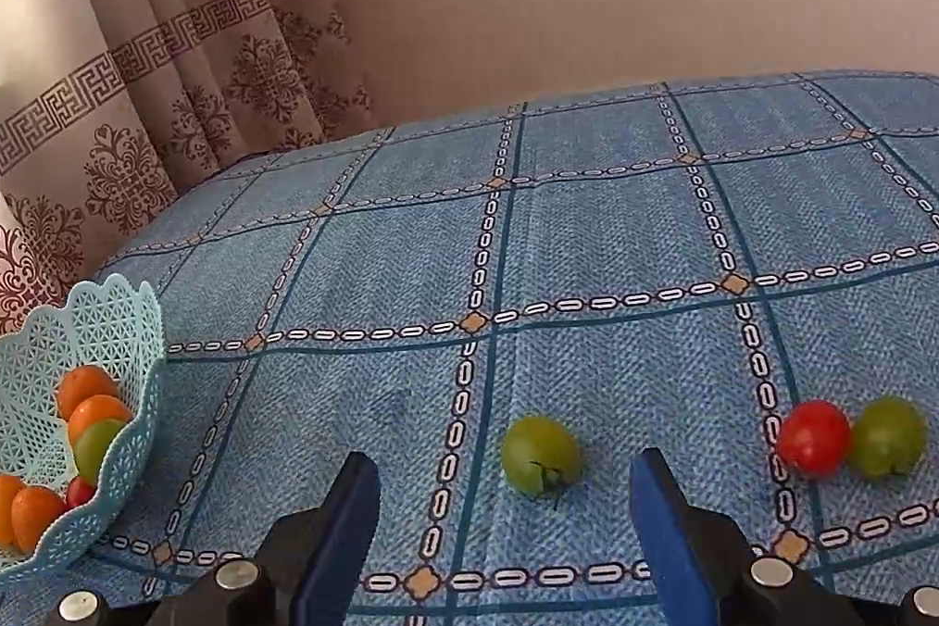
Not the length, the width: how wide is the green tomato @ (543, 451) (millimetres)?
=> 28 mm.
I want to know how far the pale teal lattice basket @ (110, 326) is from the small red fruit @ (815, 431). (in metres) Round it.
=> 0.37 m.
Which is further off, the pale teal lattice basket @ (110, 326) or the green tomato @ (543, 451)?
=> The pale teal lattice basket.
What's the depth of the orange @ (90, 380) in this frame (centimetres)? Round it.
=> 26 cm.
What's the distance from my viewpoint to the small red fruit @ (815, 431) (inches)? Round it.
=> 7 in.
